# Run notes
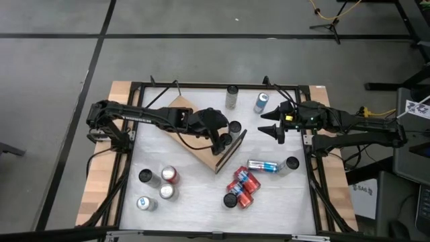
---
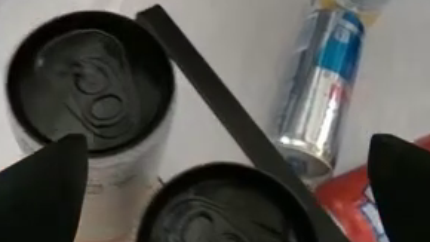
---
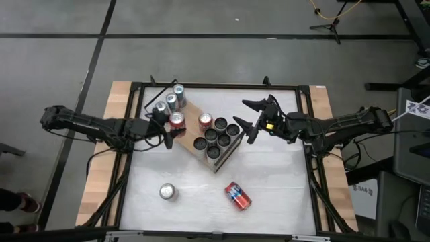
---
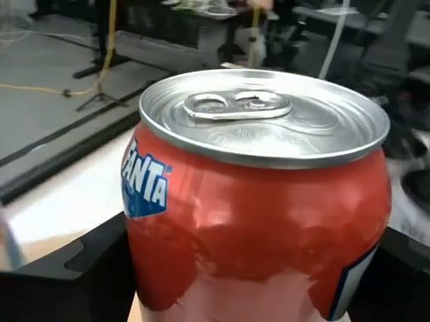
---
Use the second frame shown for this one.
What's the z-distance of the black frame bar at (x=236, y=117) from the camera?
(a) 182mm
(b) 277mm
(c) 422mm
a
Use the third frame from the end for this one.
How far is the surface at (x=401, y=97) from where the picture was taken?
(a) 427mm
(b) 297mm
a
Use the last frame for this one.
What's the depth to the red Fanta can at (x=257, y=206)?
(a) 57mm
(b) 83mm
a
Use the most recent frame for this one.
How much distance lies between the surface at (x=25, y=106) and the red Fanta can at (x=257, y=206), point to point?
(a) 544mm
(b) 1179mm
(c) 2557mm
c
